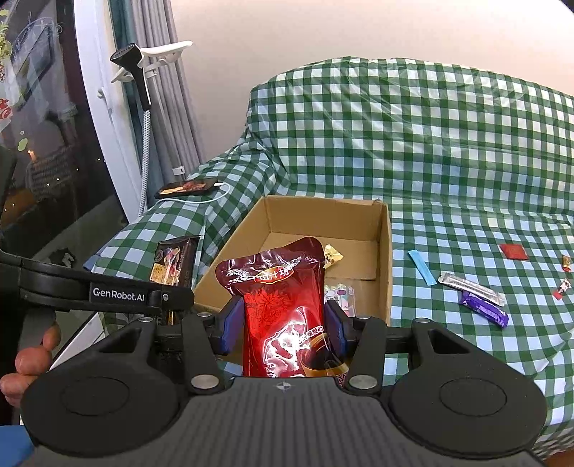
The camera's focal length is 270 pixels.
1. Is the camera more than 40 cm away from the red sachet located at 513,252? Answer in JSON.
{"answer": true}
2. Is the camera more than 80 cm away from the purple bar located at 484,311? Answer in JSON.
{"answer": false}
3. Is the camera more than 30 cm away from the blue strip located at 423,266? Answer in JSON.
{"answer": true}
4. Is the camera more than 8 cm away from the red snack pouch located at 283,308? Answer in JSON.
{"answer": true}
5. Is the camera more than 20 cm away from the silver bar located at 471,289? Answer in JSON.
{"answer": true}
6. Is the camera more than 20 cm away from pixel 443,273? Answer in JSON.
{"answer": true}
